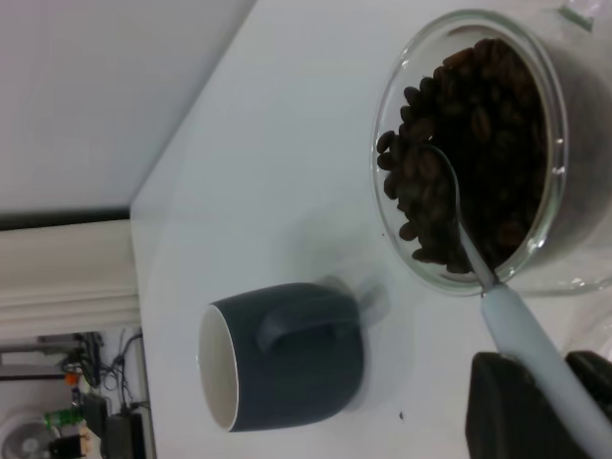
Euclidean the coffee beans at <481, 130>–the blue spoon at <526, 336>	87 millimetres
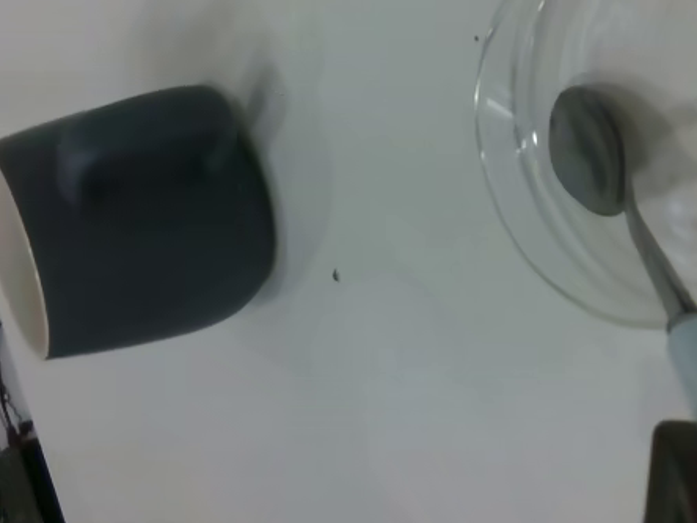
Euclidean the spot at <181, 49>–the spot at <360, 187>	133 millimetres
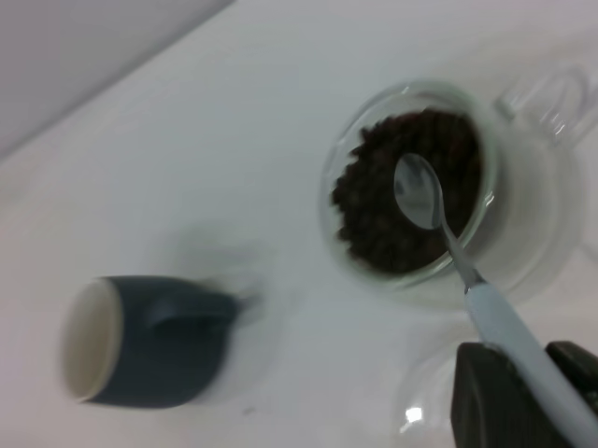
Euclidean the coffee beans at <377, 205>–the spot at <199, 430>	248 millimetres
